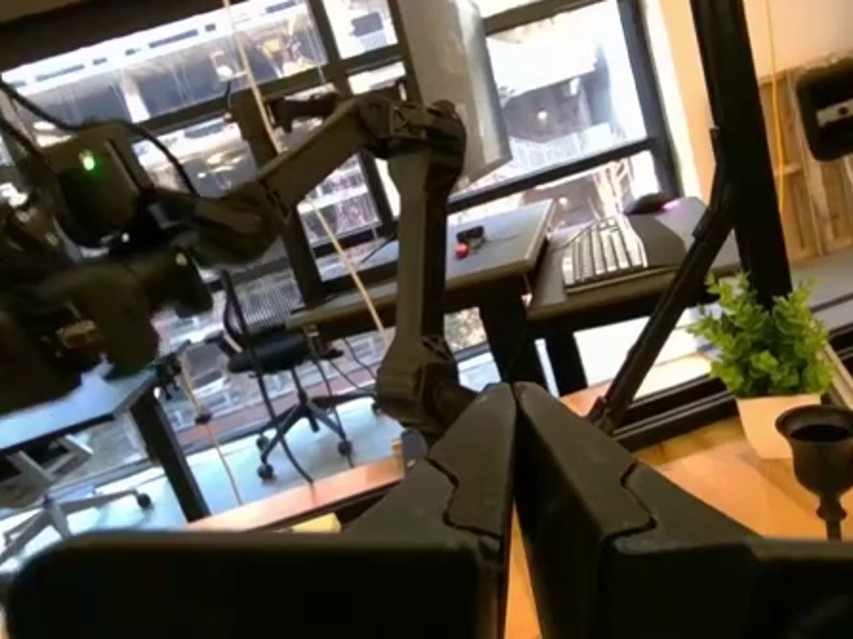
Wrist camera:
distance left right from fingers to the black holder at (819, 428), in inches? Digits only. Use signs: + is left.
-5.6

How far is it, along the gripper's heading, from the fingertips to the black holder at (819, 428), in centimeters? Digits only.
12.4

